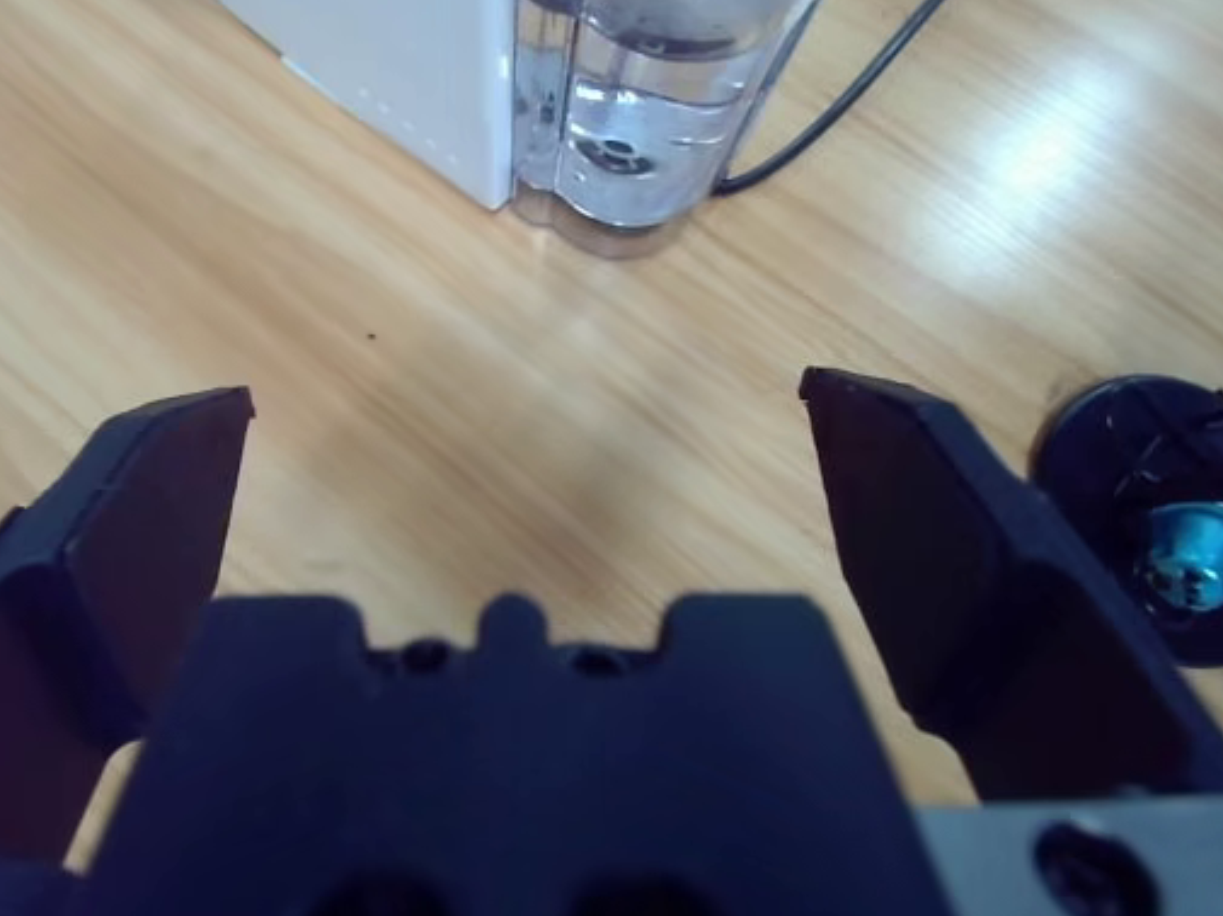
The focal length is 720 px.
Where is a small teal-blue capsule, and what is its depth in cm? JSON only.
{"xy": [1197, 551], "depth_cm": 23.1}
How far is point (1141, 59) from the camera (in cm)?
33.4
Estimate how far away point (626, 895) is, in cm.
4.2
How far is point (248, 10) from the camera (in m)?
0.310
